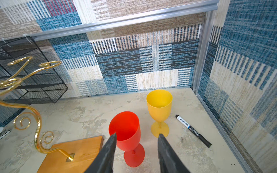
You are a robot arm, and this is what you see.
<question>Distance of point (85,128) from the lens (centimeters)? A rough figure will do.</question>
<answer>47</answer>
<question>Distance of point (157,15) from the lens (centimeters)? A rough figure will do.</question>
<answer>37</answer>
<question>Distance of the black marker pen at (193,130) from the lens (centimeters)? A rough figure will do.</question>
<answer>37</answer>
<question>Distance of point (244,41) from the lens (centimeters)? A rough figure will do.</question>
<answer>29</answer>
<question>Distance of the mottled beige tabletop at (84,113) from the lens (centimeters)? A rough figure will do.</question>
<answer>55</answer>
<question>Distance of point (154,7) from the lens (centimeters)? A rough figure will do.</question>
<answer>42</answer>
